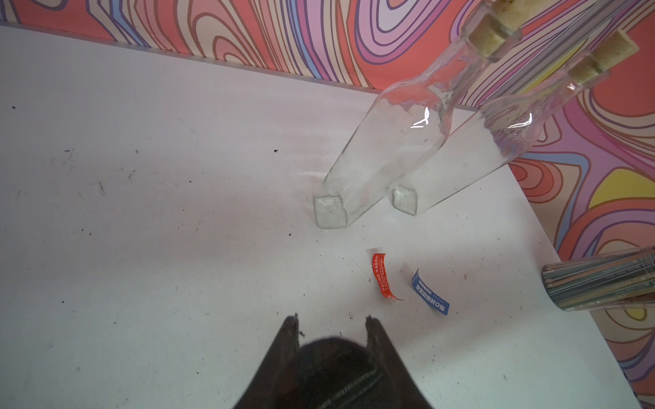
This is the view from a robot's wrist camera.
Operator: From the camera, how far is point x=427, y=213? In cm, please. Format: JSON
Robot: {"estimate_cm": 41.7}
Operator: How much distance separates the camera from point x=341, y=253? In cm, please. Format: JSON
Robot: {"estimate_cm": 32.2}
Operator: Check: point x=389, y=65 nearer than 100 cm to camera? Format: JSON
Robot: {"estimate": true}
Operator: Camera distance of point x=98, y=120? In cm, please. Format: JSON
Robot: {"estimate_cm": 27.5}
